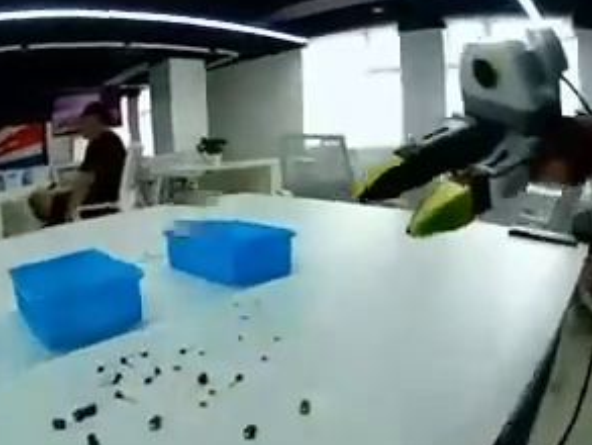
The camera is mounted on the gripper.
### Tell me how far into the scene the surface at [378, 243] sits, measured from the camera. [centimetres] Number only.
73.5

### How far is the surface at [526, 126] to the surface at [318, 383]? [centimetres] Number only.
24.5

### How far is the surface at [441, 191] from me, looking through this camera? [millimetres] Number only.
270

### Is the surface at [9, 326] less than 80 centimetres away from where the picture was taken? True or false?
true

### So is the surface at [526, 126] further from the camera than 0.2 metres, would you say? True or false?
true

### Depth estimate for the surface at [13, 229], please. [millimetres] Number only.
3522

